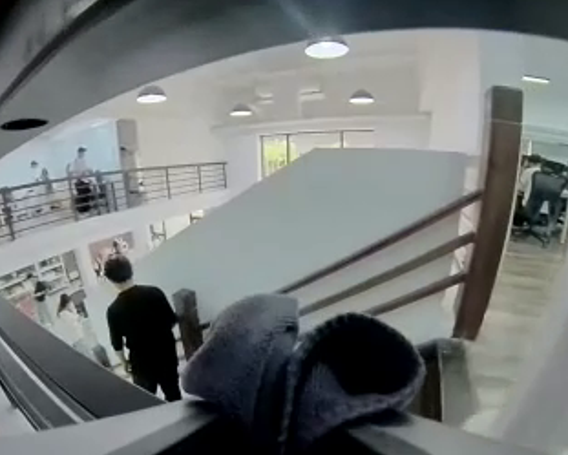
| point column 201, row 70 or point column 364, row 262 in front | point column 364, row 262 |
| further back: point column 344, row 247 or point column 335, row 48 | point column 335, row 48 |
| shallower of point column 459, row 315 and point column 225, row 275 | point column 459, row 315 |
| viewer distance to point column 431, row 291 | 1.39 meters |
